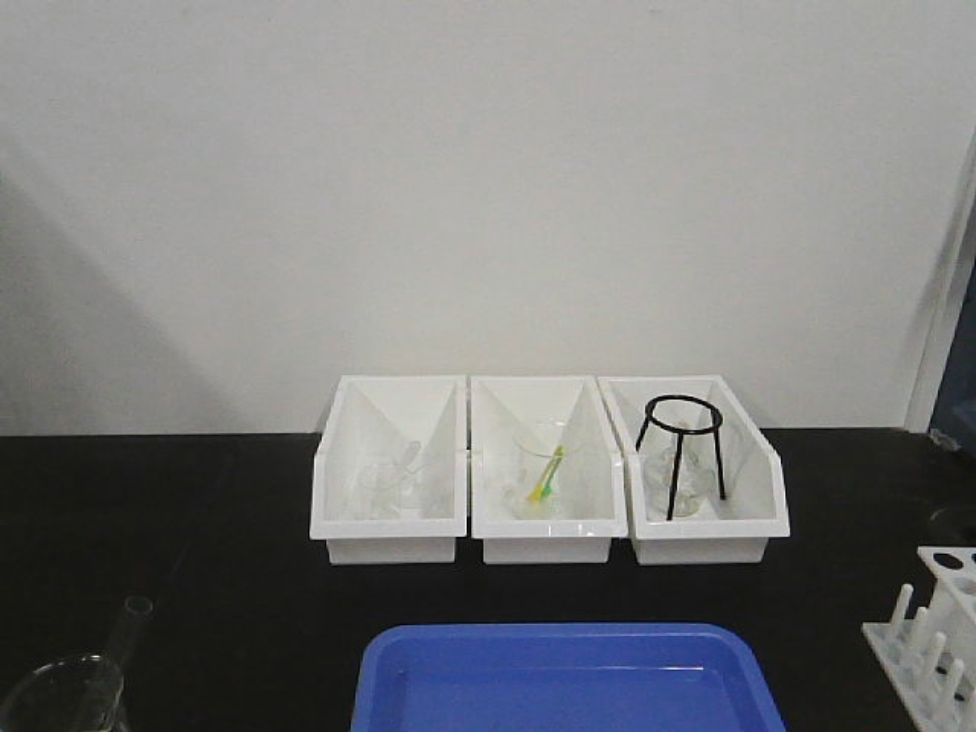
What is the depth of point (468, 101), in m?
0.852
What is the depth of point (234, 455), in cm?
96.8
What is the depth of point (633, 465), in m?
0.762
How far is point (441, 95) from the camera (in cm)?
84.8
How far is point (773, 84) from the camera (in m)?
0.856
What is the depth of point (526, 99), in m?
0.851
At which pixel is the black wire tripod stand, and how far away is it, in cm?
(650, 421), 92.7 cm
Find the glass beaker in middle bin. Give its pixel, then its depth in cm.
(543, 458), 94.3 cm
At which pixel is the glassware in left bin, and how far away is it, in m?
(397, 490), 0.880 m
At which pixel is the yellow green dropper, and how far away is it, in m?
(542, 491), 0.860 m
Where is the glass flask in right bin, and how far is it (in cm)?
(697, 500), 86.9 cm
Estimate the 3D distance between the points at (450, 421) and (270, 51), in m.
0.474
